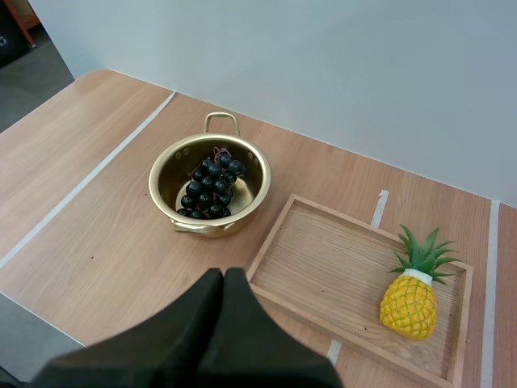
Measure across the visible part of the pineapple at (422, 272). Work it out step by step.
Actual size ≈ 12.8 cm
Opposite edges: (405, 337), (434, 230)
Size in the image = sqrt((434 - 405)^2 + (337 - 230)^2) = 111 px
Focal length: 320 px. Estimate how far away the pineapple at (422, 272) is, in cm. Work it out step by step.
Distance from the camera = focal length * actual size / size in the image = 320 * 12.8 / 111 = 36.9 cm
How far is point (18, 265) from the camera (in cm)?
42.4
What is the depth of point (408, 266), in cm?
37.0
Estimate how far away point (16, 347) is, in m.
1.050
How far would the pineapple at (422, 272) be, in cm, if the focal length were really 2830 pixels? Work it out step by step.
Distance from the camera = focal length * actual size / size in the image = 2830 * 12.8 / 111 = 326.3 cm
